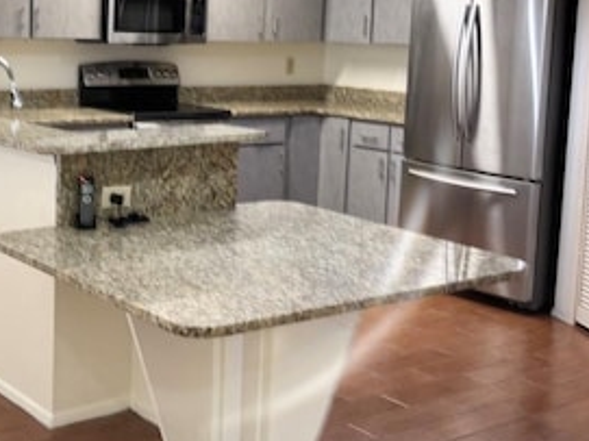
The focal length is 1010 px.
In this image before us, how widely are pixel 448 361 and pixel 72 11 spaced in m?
2.74

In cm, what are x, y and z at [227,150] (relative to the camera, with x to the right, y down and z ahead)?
(-23, -24, 347)

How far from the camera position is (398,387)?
3.99m

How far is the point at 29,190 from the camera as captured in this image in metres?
3.28

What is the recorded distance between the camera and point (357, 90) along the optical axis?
269 inches

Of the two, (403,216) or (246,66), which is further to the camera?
(246,66)

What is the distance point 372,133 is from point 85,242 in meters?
3.33

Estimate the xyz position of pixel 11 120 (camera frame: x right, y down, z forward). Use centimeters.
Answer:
(-109, -38, 376)

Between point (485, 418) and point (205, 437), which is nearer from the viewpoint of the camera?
point (205, 437)

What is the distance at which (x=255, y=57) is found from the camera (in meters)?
6.70

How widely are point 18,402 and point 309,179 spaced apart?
10.4 ft

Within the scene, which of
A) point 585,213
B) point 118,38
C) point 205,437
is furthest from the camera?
point 118,38

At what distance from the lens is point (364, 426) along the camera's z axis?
3.59 metres

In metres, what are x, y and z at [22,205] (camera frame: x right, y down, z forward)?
(-0.92, -0.05, 3.33)

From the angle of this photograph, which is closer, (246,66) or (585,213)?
(585,213)

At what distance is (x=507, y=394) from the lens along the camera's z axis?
13.1 feet

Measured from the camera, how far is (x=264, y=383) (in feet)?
9.73

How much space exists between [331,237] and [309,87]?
13.6 feet

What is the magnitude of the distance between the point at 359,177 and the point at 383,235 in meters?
3.07

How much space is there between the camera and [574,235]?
4806mm

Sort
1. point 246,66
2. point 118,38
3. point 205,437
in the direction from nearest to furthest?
point 205,437 < point 118,38 < point 246,66

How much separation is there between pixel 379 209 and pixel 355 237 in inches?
118

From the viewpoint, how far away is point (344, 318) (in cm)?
279
